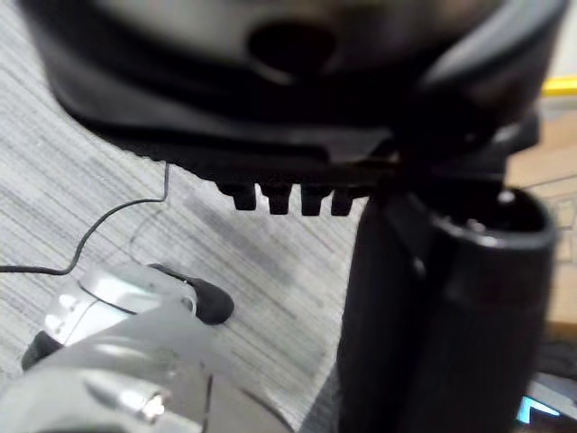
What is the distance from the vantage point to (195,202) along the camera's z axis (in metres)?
0.589

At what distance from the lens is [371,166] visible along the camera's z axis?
0.058m

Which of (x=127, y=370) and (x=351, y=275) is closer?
(x=351, y=275)

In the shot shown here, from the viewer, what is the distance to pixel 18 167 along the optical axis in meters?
0.483

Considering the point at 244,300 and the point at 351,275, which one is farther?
the point at 244,300

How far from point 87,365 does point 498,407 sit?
12.5cm

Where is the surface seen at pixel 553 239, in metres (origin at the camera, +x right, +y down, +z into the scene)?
(0.044, 0.001, 0.047)

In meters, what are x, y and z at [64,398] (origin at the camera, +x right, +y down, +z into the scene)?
(-0.075, 0.053, 0.085)

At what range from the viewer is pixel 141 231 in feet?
1.793

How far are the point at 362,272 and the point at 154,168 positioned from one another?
620 mm

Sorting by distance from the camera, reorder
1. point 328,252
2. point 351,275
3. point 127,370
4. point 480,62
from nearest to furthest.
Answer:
point 480,62 → point 351,275 → point 127,370 → point 328,252

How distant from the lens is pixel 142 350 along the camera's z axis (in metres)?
0.129

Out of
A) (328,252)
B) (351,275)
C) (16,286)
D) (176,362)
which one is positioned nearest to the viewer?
(351,275)

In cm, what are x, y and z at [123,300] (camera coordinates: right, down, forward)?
(-16.3, 6.4, 24.9)

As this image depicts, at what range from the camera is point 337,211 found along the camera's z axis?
0.427ft

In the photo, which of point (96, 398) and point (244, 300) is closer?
point (96, 398)

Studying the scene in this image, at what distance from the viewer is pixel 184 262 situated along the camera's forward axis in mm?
571

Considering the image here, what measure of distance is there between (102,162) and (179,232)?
0.200m

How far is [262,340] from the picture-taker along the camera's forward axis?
631mm

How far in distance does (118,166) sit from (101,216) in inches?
4.15

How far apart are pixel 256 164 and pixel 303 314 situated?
0.659 m

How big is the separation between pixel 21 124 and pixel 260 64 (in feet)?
2.290

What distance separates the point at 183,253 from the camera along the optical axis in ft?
1.876
